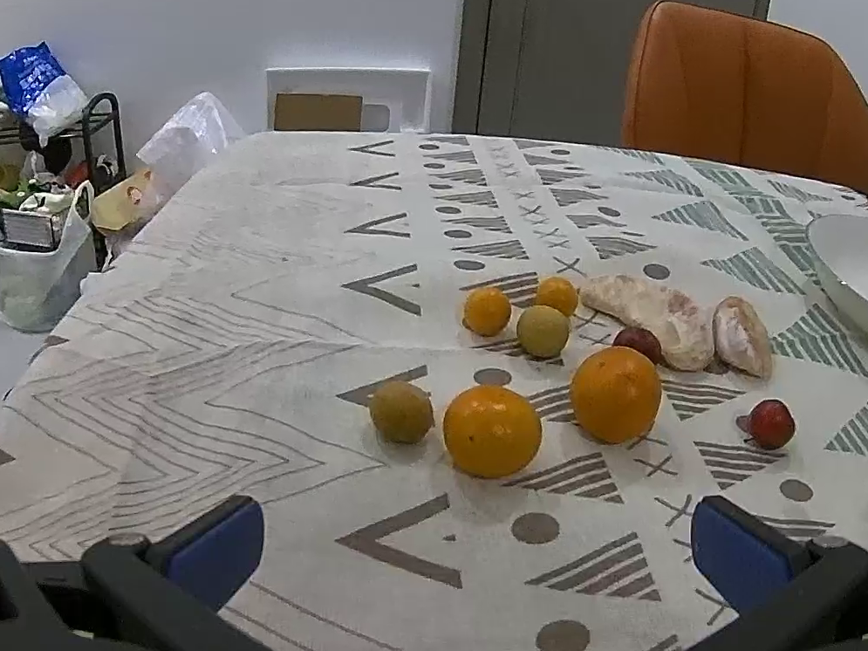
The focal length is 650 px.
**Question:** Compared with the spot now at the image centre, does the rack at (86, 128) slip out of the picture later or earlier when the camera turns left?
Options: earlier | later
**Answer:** later

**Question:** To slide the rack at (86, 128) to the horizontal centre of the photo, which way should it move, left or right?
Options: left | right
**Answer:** right

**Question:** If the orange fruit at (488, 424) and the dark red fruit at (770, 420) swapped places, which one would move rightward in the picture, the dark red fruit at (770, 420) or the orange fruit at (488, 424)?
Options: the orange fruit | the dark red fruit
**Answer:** the orange fruit

